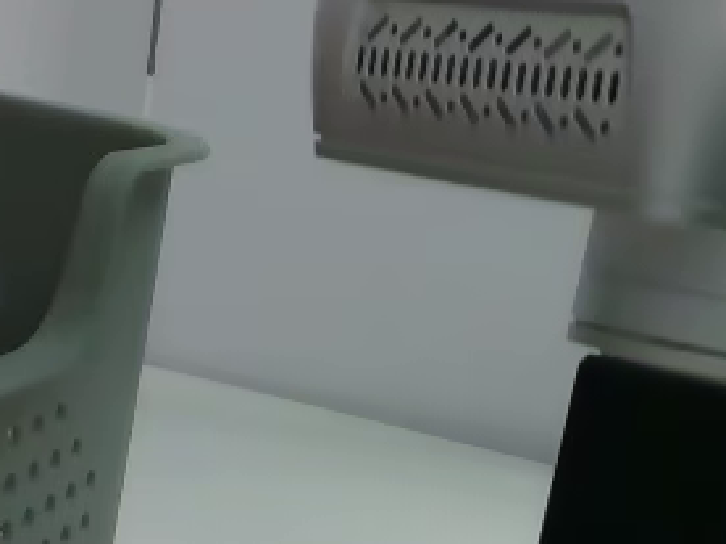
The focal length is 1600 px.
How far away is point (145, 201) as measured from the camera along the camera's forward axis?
33.8 cm

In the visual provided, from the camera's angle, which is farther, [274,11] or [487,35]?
[274,11]

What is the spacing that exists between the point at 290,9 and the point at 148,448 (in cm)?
26.1

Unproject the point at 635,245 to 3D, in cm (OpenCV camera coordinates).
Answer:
(5.0, -0.5, 29.6)

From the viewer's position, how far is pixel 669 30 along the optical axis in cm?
26.0

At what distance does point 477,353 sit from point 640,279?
0.60m

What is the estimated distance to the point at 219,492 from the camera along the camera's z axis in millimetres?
728

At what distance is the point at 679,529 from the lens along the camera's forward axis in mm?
292

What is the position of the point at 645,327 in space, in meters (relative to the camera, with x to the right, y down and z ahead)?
(0.052, 0.010, 0.295)

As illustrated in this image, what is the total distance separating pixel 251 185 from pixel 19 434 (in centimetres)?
59.8

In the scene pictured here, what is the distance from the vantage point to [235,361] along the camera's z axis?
922mm

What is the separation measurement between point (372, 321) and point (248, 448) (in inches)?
5.34

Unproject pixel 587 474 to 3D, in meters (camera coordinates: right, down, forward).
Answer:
(0.043, 0.038, 0.302)

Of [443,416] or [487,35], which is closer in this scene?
[487,35]

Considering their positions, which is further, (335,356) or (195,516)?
(335,356)

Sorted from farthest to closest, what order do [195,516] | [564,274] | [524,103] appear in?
[564,274] > [195,516] > [524,103]

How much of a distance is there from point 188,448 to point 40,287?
38.3 centimetres

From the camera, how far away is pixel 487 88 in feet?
0.92

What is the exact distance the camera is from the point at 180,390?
888 millimetres

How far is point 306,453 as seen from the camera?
2.648 feet

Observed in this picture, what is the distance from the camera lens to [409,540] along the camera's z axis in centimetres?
70.3

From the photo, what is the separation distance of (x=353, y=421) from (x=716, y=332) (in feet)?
1.95

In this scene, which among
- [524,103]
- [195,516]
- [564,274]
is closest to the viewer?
[524,103]
